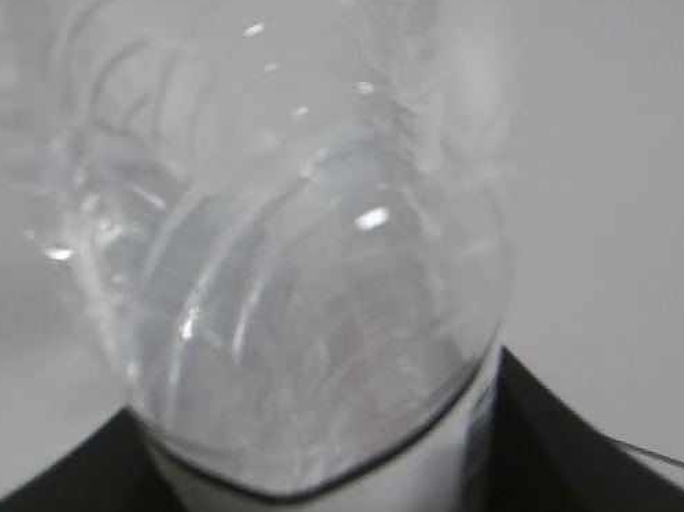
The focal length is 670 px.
(1) Quick check: how far is the spot at 536,292 from the spot at 144,462?
A. 14 centimeters B. 26 centimeters
Solution: B
(2) What distance is the spot at 154,468 from the camera at?
A. 34 centimeters B. 16 centimeters C. 8 centimeters
Solution: C
(3) Straight-line distance, the spot at 644,412 to the spot at 542,125?
A. 61 centimeters B. 37 centimeters C. 14 centimeters D. 22 centimeters
Solution: C
(4) Can you tell how far the spot at 506,379 is from the camera?
A. 3 centimeters B. 6 centimeters C. 10 centimeters D. 2 centimeters
Solution: C
